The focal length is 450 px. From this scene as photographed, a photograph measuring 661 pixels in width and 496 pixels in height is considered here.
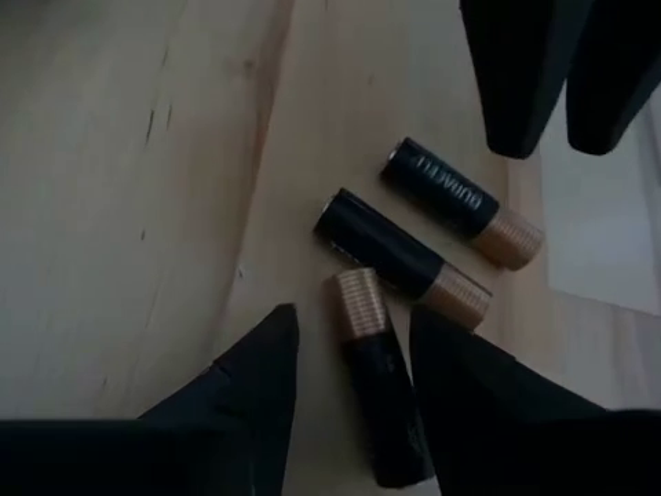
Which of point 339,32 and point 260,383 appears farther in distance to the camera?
point 339,32

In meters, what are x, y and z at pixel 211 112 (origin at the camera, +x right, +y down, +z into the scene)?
(-0.034, -0.039, 0.126)

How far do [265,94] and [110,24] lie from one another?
0.049 metres

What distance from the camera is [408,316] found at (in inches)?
4.72

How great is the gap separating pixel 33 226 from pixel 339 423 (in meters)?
0.086

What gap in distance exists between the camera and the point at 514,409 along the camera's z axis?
0.062 m

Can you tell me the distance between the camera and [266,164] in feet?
0.409

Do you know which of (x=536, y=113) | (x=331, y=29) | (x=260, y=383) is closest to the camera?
(x=260, y=383)

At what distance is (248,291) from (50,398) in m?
0.048

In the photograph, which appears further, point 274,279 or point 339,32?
point 339,32

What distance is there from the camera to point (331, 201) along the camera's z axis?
0.374ft

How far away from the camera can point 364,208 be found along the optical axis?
0.381 feet

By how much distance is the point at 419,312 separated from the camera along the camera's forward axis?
104mm

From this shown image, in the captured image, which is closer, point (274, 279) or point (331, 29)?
point (274, 279)

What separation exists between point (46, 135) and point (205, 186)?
42 mm

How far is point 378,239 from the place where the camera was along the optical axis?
114 mm

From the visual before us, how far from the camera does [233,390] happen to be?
0.213 feet

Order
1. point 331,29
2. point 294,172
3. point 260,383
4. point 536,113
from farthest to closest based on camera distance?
point 331,29, point 294,172, point 536,113, point 260,383

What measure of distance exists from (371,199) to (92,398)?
3.41 inches

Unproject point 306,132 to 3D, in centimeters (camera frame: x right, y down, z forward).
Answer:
(-0.7, -3.4, 13.2)

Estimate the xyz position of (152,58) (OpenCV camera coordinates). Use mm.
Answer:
(-52, -55, 126)

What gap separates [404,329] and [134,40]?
4.41 inches

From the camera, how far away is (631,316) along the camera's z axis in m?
0.143
